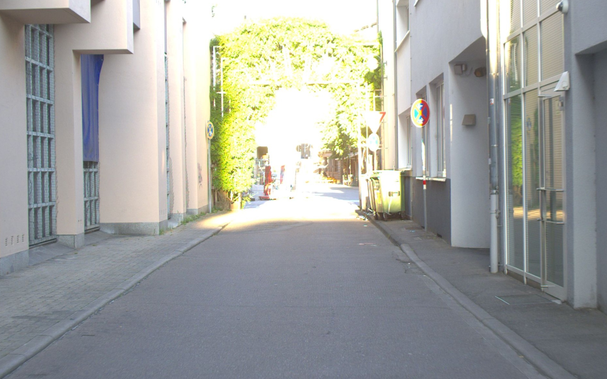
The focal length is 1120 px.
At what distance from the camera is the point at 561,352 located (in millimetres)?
9495

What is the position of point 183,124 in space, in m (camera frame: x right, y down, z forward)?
(-3.22, -1.72, 30.01)

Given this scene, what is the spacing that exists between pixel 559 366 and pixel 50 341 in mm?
4371

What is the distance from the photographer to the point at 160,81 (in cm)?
2482

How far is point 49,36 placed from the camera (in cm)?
1946

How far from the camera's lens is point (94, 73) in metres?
23.2

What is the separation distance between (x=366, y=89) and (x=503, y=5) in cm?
2527

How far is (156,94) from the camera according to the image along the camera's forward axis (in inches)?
977

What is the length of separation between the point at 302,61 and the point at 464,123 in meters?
20.8

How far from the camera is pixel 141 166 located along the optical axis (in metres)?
24.9

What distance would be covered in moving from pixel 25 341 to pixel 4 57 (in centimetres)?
644

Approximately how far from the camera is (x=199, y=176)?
113 ft

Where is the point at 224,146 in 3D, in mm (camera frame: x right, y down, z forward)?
(-2807, -1504, 39956)

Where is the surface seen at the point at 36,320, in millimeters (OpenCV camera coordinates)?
(-2671, 1301, 11215)

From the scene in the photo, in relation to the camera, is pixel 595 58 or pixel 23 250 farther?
pixel 23 250

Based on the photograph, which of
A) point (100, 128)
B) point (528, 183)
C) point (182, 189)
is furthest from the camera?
point (182, 189)

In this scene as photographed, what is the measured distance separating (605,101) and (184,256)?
31.1ft

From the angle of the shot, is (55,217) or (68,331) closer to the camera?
(68,331)

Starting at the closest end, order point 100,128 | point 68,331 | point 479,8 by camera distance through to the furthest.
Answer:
point 68,331 → point 479,8 → point 100,128

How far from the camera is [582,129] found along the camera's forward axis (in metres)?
11.4

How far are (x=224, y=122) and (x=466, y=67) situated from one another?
20.7 meters

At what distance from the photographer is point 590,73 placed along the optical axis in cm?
1139

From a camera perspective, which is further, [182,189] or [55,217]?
[182,189]
